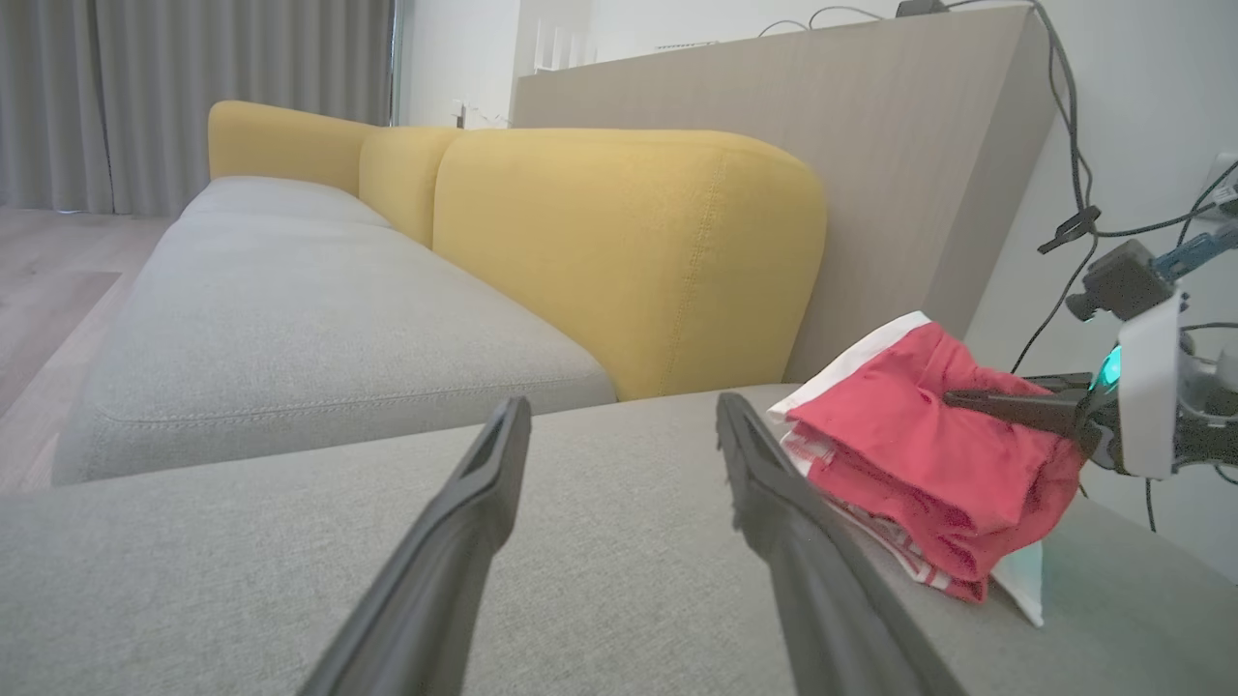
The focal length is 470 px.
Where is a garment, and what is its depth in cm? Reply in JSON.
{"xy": [952, 479], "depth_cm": 28.2}
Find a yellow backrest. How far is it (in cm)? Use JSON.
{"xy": [642, 230], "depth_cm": 66.2}
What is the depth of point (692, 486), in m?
0.322
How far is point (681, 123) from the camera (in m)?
1.021
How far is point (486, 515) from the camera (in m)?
0.077
